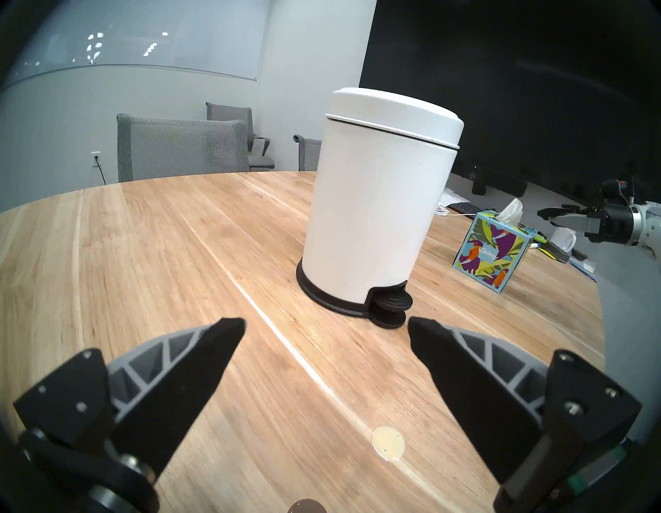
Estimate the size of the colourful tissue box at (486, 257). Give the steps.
Physical size ≈ 12.9 cm
Opposite edges: (474, 278), (506, 223)
Size in pixels = √((506 - 474)² + (278 - 223)²) = 64 px
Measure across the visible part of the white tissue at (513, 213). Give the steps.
Physical size ≈ 4.8 cm
Opposite edges: (504, 223), (522, 205)
Size in pixels = √((522 - 504)² + (223 - 205)²) = 25 px
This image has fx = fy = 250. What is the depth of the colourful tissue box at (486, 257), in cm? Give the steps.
Distance = focal length · physical size / size in pixels = 250 · 12.9 / 64 = 50.4 cm
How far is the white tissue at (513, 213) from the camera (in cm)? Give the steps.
Distance = focal length · physical size / size in pixels = 250 · 4.8 / 25 = 48.0 cm
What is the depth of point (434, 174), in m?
0.27
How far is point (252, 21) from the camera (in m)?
1.95
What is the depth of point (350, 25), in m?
1.44
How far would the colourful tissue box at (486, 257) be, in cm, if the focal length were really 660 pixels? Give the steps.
Distance = focal length · physical size / size in pixels = 660 · 12.9 / 64 = 133.0 cm
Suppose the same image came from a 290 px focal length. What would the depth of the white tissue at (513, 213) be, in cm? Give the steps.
Distance = focal length · physical size / size in pixels = 290 · 4.8 / 25 = 55.7 cm
